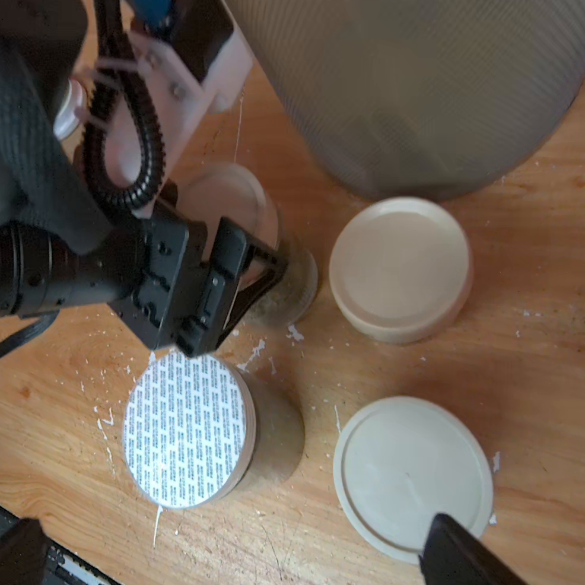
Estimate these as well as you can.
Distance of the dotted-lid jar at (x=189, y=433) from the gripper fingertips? 138 mm
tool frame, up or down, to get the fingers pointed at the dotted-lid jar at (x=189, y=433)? down
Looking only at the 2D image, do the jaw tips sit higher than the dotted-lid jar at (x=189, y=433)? no
